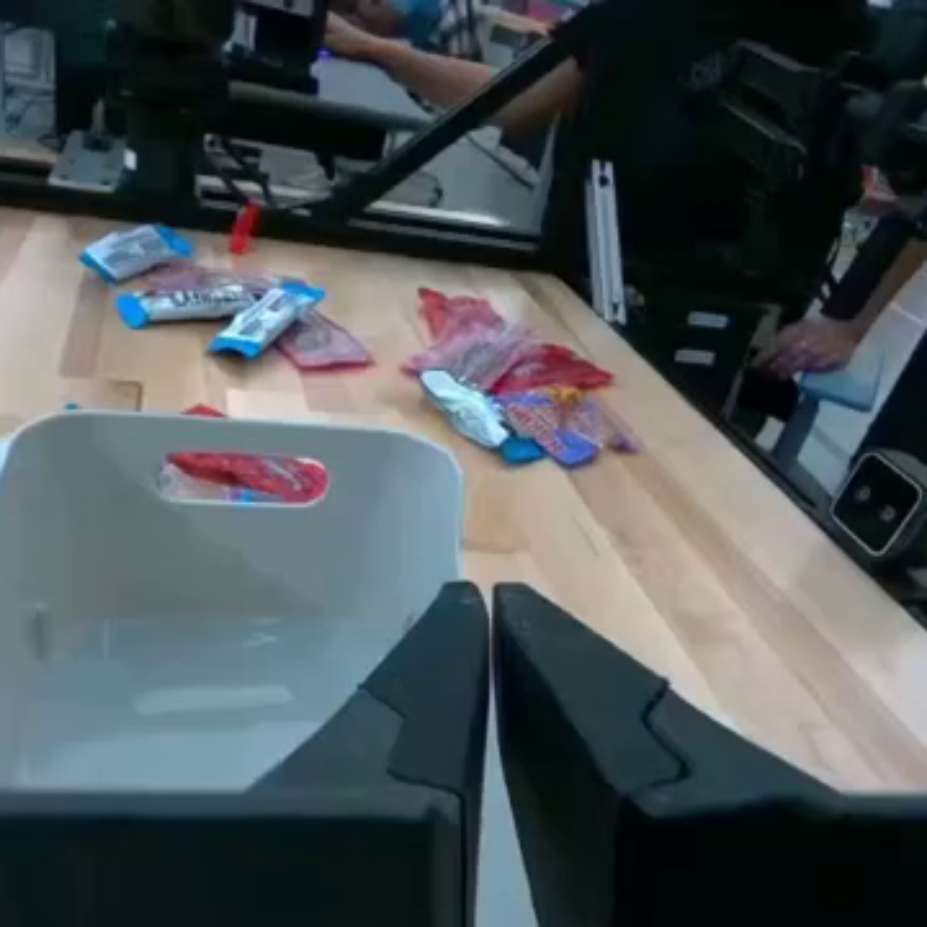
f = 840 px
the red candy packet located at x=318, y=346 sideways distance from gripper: left 7.2 cm
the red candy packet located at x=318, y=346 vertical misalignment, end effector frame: down 5.0 cm
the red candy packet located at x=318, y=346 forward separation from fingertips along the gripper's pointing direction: 42.4 cm
